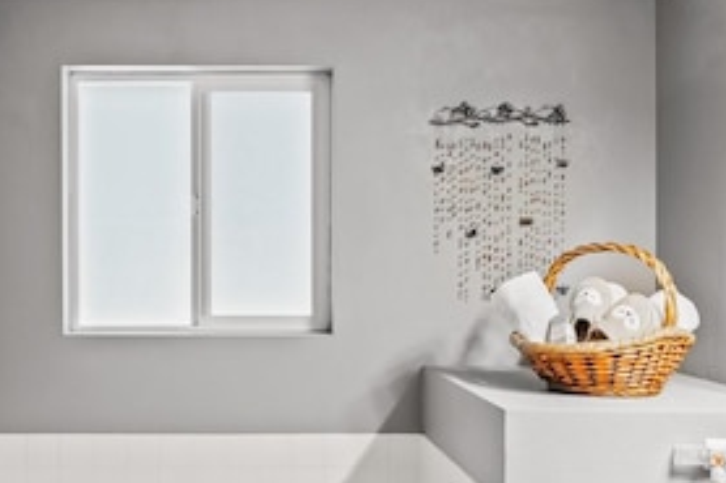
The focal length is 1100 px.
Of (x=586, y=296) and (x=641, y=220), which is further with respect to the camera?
(x=641, y=220)

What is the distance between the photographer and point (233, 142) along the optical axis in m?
3.88

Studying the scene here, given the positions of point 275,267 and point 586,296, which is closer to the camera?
point 586,296

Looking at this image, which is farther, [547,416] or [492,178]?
[492,178]

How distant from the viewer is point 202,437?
3744 millimetres

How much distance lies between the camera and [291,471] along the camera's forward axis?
3762 mm

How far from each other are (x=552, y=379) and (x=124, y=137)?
1747 mm

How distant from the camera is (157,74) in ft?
12.6

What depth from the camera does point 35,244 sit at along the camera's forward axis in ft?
12.3

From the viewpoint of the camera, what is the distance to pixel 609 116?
153 inches

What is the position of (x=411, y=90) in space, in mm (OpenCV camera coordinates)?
(164, -518, 3822)

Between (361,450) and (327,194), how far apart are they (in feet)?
2.95

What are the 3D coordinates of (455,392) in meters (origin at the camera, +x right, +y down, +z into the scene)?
(0.27, 0.45, 3.26)

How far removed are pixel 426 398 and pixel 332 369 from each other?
13.4 inches

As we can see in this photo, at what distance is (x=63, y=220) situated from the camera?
12.3ft

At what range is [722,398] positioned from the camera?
301 centimetres

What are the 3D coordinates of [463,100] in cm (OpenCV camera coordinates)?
(34, -48, 384)

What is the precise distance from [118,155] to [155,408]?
0.90 m

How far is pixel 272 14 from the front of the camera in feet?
12.4

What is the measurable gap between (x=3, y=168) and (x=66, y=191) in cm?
22

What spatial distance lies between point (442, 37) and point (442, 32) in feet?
0.06
